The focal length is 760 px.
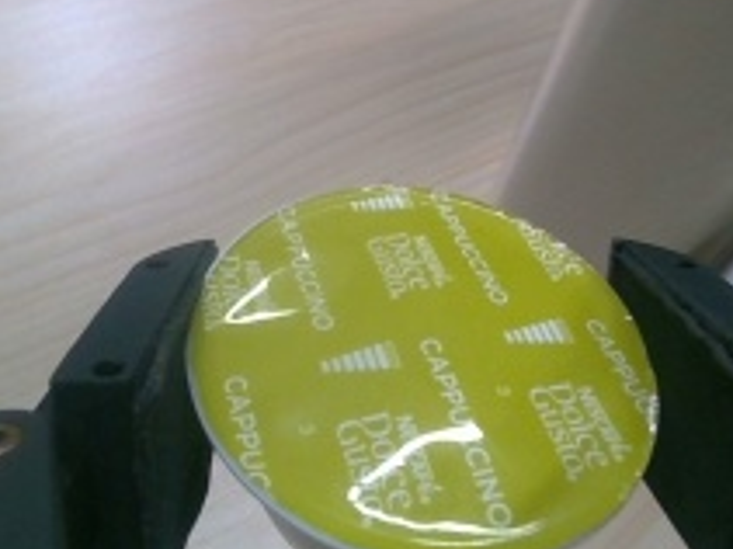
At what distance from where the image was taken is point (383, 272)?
3.66 inches

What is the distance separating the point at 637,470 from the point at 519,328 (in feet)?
0.066

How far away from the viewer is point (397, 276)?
3.65 inches

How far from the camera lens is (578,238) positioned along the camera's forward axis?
22.0 cm

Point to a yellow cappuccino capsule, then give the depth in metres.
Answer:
(422, 370), 0.084 metres

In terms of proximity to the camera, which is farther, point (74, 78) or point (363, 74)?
point (363, 74)

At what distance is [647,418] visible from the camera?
8.2 centimetres

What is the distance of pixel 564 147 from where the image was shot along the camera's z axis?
0.690 feet

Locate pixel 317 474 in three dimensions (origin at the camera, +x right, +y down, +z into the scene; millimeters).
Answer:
(-5, 20, 75)

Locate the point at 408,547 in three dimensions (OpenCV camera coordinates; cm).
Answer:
(0.4, 2.5, 7.1)

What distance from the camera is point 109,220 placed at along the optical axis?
244 mm

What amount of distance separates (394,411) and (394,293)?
0.053 ft

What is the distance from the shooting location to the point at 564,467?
77 millimetres

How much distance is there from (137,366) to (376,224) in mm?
40

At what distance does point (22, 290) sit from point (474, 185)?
0.541ft

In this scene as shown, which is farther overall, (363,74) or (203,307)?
(363,74)

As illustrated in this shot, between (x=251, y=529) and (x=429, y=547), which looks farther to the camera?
(x=251, y=529)

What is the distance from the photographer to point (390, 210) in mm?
102
